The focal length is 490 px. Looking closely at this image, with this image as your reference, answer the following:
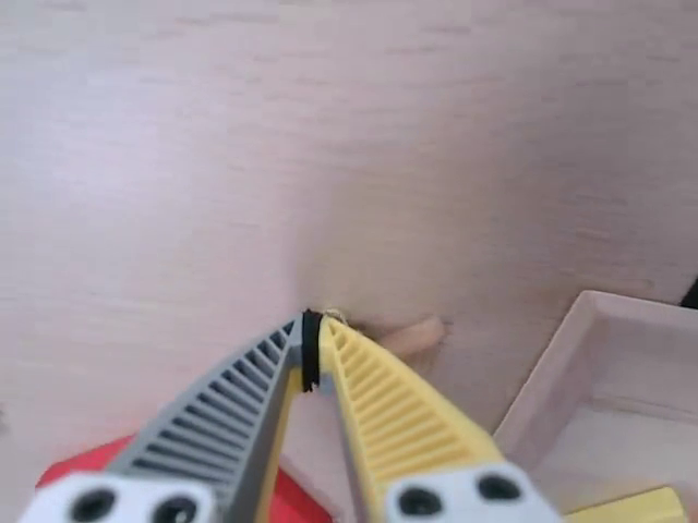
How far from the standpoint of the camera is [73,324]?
0.12m

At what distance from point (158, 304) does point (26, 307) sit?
0.106 ft

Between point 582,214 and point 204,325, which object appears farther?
point 204,325

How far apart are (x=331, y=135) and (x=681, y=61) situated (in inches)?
2.26

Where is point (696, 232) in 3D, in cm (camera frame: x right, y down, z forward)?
(6.8, -0.4, 9.4)

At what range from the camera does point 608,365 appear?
0.11 m

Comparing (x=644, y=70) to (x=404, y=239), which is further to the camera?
(x=404, y=239)

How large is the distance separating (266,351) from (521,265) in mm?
57

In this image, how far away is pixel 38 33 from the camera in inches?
3.28

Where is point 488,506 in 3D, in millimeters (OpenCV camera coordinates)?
(21, 35, 69)

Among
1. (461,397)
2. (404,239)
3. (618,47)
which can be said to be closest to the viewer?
(618,47)

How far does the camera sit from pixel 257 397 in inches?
3.71

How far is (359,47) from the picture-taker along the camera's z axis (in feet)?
0.27

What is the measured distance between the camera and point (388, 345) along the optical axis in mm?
117

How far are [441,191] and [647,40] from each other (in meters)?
0.04

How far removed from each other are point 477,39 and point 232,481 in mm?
79

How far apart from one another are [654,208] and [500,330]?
0.129 ft

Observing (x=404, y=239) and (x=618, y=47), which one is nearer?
(x=618, y=47)

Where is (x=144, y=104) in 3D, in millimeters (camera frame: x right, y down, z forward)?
(-34, -27, 89)

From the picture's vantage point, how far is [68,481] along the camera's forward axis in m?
0.07

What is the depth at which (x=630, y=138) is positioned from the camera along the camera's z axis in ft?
0.28

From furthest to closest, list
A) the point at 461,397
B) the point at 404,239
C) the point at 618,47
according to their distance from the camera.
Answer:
the point at 461,397, the point at 404,239, the point at 618,47

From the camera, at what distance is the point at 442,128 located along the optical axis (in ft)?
0.28
